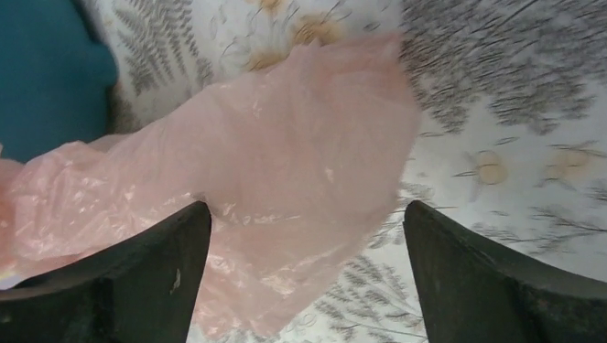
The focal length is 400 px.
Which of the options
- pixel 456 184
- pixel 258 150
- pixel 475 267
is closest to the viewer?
pixel 475 267

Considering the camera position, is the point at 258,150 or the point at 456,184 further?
the point at 456,184

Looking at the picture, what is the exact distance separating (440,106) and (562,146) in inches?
1.84

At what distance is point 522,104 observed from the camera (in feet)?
0.468

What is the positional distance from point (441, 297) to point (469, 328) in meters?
0.019

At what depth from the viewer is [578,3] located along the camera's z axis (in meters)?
0.120

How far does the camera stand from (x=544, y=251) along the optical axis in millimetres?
159

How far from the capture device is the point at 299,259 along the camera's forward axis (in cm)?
15.3

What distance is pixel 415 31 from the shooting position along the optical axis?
0.518 ft

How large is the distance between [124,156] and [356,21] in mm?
117

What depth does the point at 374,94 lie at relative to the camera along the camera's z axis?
15.6 centimetres

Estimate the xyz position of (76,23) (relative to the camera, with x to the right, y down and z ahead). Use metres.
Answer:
(-0.180, -0.118, 0.311)

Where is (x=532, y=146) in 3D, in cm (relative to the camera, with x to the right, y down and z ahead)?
(8.6, -0.9, 14.6)

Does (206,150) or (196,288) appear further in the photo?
(206,150)

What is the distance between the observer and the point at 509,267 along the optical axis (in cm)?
8.0

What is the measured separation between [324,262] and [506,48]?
4.06 inches

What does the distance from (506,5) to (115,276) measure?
0.471 ft

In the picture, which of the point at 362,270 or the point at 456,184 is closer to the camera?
the point at 456,184

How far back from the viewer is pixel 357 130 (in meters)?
0.151

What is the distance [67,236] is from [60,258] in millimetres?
12

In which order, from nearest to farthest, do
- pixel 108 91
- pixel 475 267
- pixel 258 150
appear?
1. pixel 475 267
2. pixel 258 150
3. pixel 108 91

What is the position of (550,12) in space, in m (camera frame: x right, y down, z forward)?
(0.081, -0.052, 0.126)

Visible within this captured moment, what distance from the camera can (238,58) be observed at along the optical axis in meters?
0.232
